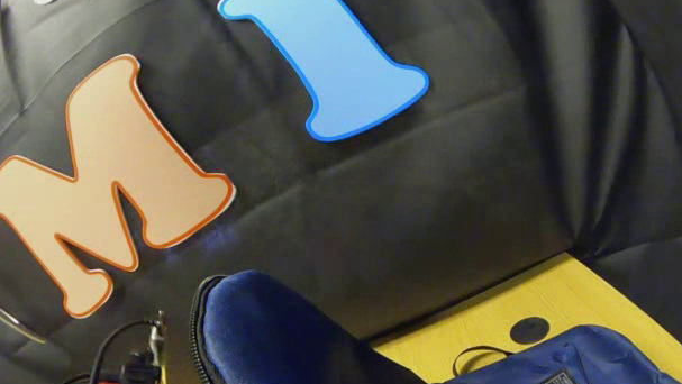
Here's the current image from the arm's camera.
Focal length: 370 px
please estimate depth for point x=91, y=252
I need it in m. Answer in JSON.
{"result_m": 0.430}
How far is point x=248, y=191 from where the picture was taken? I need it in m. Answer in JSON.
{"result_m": 0.417}
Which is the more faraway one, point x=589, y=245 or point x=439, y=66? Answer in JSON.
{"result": "point x=589, y=245"}
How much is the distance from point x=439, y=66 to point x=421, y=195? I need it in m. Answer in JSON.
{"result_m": 0.182}
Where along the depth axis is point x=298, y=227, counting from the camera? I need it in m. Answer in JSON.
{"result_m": 0.433}
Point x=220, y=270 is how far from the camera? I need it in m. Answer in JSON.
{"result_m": 0.444}
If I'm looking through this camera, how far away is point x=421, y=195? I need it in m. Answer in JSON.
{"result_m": 0.434}
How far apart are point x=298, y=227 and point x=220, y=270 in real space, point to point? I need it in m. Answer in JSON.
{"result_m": 0.125}
